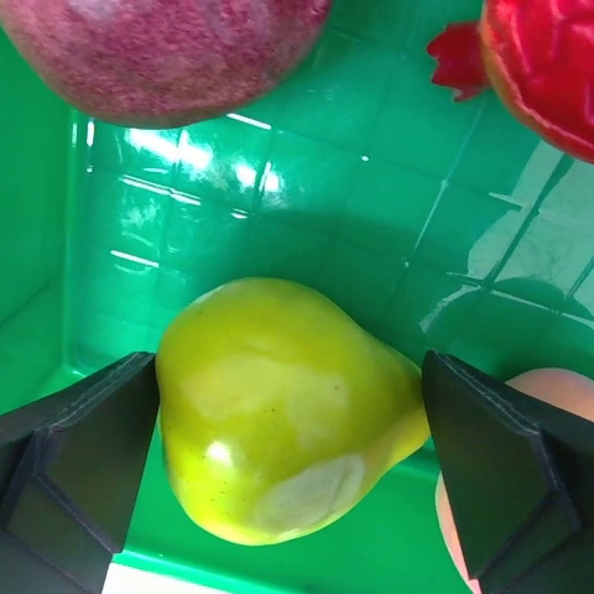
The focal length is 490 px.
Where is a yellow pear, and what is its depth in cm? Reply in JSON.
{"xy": [290, 408], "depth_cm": 11.3}
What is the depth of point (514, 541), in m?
0.09
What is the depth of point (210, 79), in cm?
8.5
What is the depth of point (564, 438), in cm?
7.8
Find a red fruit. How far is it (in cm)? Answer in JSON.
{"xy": [593, 73], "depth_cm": 7.1}
